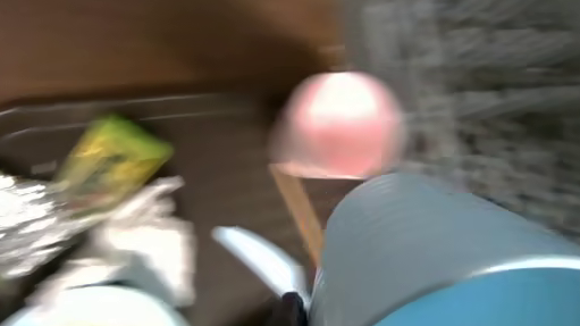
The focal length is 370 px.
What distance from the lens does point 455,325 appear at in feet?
0.373

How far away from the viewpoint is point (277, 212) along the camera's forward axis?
0.317 m

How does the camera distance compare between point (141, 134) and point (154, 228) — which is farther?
point (141, 134)

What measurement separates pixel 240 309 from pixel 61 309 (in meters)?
0.122

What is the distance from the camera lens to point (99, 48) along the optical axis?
11.56 inches

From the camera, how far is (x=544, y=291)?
9.6 cm

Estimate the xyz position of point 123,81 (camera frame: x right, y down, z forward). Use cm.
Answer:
(-12.9, -6.3, 29.5)

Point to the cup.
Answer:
[456, 282]

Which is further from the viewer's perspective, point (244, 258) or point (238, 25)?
point (238, 25)

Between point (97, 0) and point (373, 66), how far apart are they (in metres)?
0.230

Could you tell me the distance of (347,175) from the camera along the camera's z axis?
0.256 metres

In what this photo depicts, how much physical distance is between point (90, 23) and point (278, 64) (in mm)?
151

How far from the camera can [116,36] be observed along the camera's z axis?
0.980 ft

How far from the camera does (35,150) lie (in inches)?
10.48

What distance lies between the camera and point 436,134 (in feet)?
1.235

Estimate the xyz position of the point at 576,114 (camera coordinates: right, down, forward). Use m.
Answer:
(0.368, -0.063, 0.453)

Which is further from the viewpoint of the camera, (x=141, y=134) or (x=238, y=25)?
(x=238, y=25)

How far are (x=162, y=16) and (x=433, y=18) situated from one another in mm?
273
